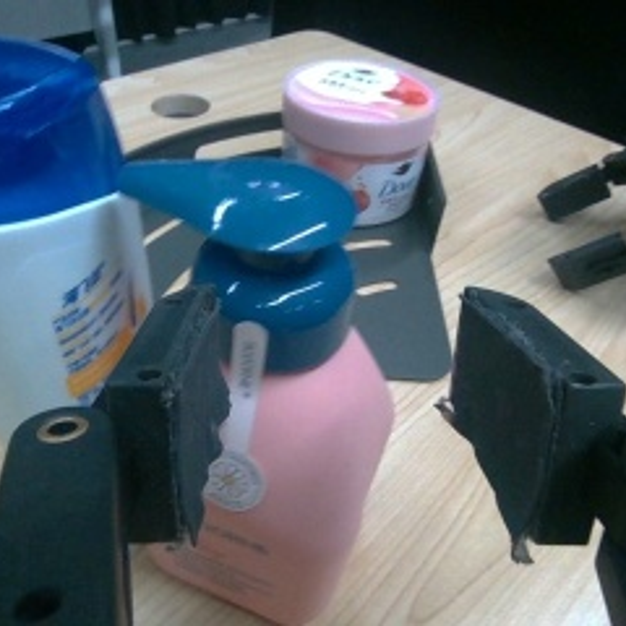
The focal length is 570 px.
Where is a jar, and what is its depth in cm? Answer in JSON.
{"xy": [358, 105], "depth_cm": 32.7}
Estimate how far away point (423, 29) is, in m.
1.045
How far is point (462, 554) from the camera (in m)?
0.212
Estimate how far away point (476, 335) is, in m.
0.096
